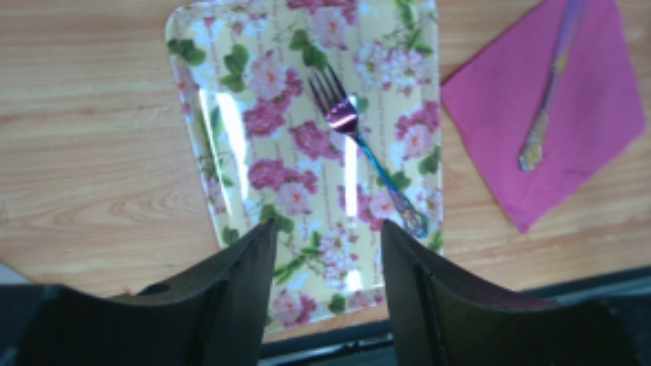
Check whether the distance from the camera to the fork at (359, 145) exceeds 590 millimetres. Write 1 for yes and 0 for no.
0
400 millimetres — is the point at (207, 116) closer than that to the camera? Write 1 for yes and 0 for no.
1
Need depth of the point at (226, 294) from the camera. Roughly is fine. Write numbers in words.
Seventy-seven millimetres
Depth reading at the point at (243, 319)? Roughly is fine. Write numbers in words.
Ninety-three millimetres
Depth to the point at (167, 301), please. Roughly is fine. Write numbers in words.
Fifty-eight millimetres
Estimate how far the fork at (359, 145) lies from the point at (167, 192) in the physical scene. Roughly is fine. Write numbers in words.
One hundred seventy-five millimetres
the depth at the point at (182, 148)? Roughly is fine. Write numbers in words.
Two hundred seventy-eight millimetres
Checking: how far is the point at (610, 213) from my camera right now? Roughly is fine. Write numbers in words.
Four hundred six millimetres
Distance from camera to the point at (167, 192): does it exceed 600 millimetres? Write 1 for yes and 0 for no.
0
